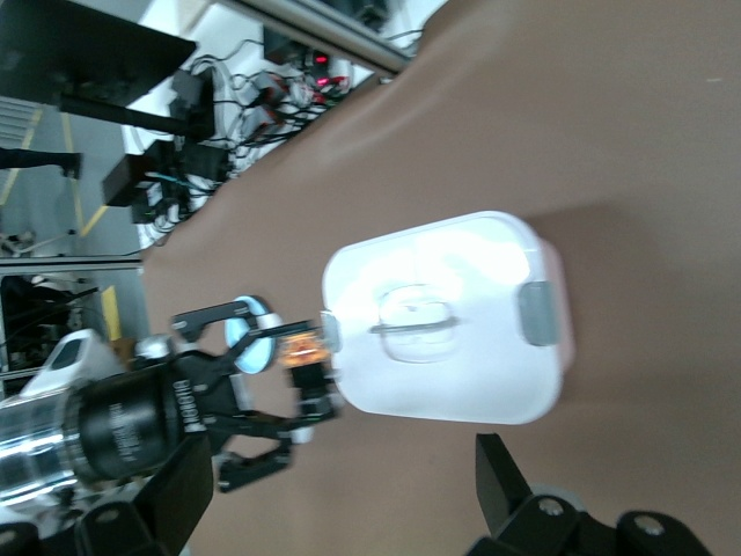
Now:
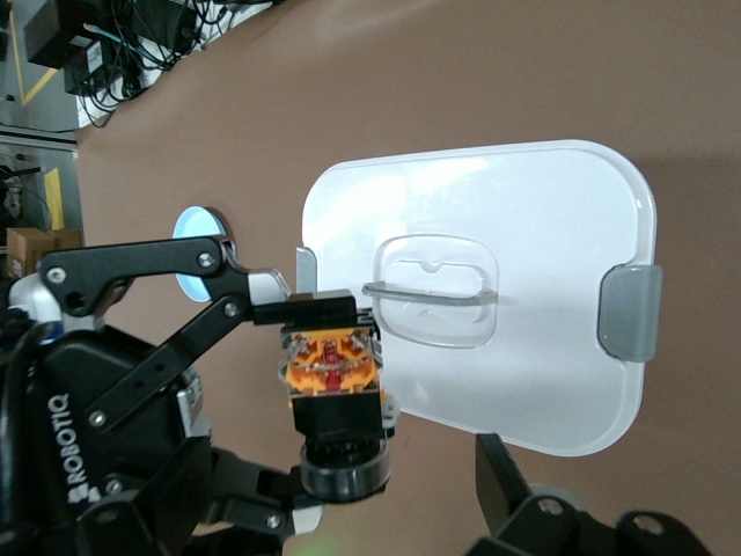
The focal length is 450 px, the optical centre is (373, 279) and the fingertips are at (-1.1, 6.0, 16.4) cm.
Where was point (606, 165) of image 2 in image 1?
[502, 224]
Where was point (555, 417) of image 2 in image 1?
[506, 396]
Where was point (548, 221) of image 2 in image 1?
[478, 264]
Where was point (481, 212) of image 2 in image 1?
[438, 265]
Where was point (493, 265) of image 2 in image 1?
[452, 299]
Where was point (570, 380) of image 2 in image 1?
[510, 367]
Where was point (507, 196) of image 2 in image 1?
[452, 252]
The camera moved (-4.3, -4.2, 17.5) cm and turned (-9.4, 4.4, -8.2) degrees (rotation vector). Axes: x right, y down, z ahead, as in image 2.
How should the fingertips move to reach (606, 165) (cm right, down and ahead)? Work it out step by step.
Match in image 1: (502, 224)
Lens distortion: small
Without the rotation = (502, 224) rotated by (9.4, -4.4, 8.2) degrees = (481, 166)
Parallax in x = 481 - 606 = -125 px
Pixels from centre = 481 - 373 = 108 px
Depth = (focal length * move right - pixels from centre * move ahead) / parallax = (450 * (-4.3) - 108 * 17.5) / (-125) = (-1935 - 1890) / (-125) = -3825 / (-125) = 30.6 cm
Right of the camera ~ 16.0 cm
Down from the camera ~ -7.9 cm
Offset = (right, down, depth) - fingertips = (16.0, -7.9, 30.6) - (-1.1, 6.0, 16.4) = (17.1, -13.9, 14.2) cm
Is that point where the fingertips would close? no
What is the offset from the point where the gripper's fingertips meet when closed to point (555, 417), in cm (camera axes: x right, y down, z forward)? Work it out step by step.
Match in image 1: (506, 396)
Lens distortion: small
Without the rotation = (506, 396) rotated by (9.4, -4.4, 8.2) degrees = (454, 333)
Parallax in x = 454 - 555 = -101 px
Pixels from centre = 454 - 373 = 81 px
Depth = (focal length * move right - pixels from centre * move ahead) / parallax = (450 * (-4.3) - 81 * 17.5) / (-101) = (-1935 - 1417.5) / (-101) = -3352.5 / (-101) = 33.2 cm
Right of the camera ~ 13.6 cm
Down from the camera ~ 10.3 cm
Offset = (right, down, depth) - fingertips = (13.6, 10.3, 33.2) - (-1.1, 6.0, 16.4) = (14.7, 4.3, 16.8) cm
Is that point where the fingertips would close? no
